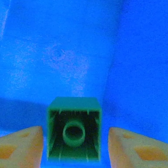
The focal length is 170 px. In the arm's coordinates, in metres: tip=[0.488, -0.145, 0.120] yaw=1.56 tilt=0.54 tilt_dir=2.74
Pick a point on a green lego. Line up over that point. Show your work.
Green lego: at (73, 132)
Where the gripper would land: (75, 135)
Error right in the picture ≈ -0.001 m
Error up in the picture ≈ 0.001 m
Picture right, in the arm's axes = (cos(yaw), sin(yaw)) = (cos(1.56), sin(1.56)) = (0.011, 1.000)
Picture up, in the arm's axes = (-sin(yaw), cos(yaw)) = (-1.000, 0.011)
Move = error right · picture right + error up · picture up = -0.001 · (0.011, 1.000) + 0.001 · (-1.000, 0.011) = (-0.001, -0.001) m
Target = tip + move = (0.488, -0.145) + (-0.001, -0.001) = (0.487, -0.146) m
Distance to move = √((-0.001)² + (-0.001)²) = 0.001 m
Lined up already (within 0.02 m)? 0.001 < 0.02, so yes
